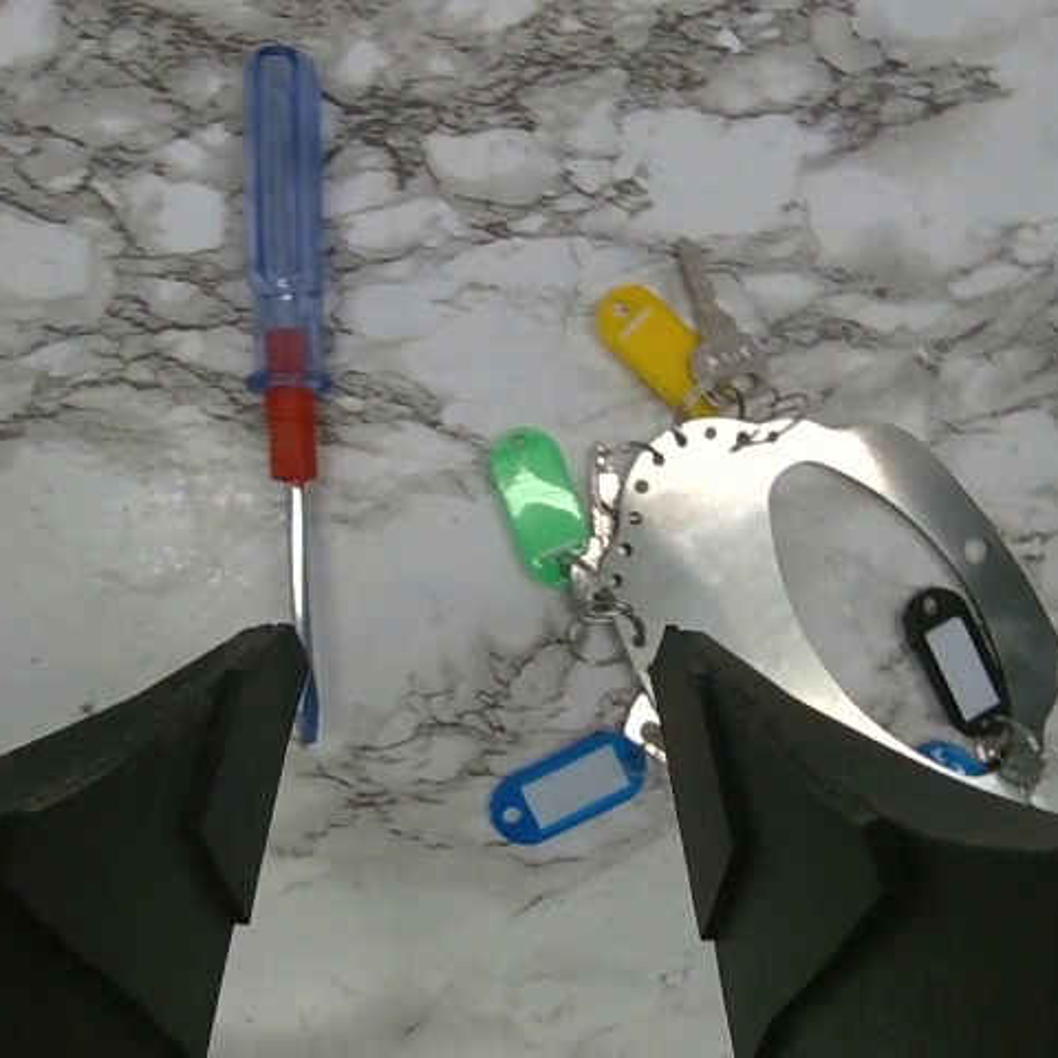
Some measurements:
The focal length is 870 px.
Find the distance between the yellow tag @ <642, 329> and the green tag @ <534, 483>.
=> 5.7 centimetres
What's the grasp width for the blue-tagged key @ <587, 776>?
=> 2.3 centimetres
Wider than 5 centimetres? I mean the yellow tag @ <642, 329>. (Y/N)
=> N
Quick check: the green tag @ <534, 483> wider than 1 centimetre? (Y/N)
=> Y
Please tell me how long the green tag @ <534, 483> is.
=> 4.8 centimetres
Along whichever side is longest, how long is the blue-tagged key @ <587, 776>?
=> 4.9 centimetres
how long the yellow tag @ <642, 329> is?
=> 3.7 centimetres
